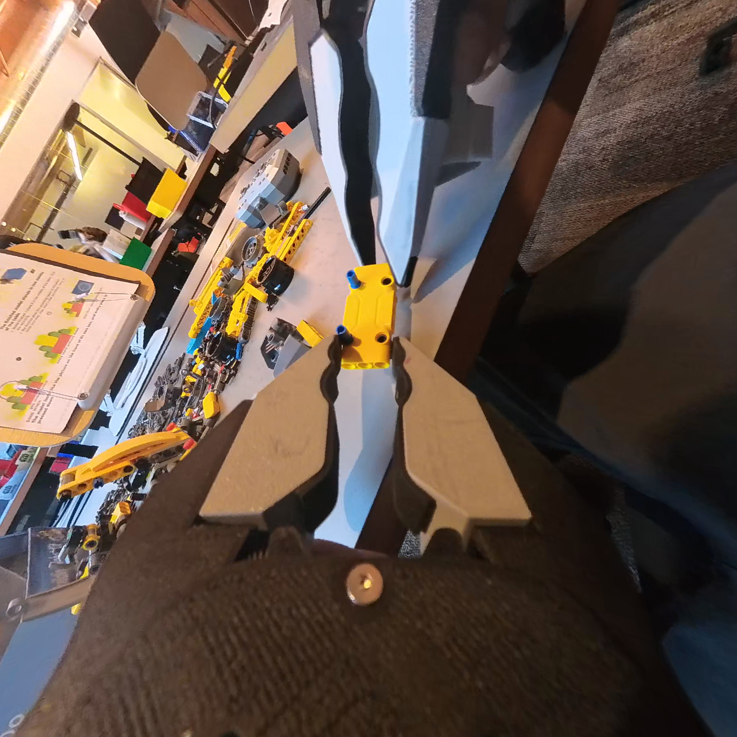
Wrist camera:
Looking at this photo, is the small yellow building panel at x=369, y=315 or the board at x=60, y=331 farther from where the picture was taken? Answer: The board.
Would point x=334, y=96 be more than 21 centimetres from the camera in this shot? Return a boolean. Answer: false
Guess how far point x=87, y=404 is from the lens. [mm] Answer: It's about 475 millimetres away.
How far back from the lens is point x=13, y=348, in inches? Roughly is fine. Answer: Around 19 inches.
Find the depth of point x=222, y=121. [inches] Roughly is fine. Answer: It's 24 inches away.
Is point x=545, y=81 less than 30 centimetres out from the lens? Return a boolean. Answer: true
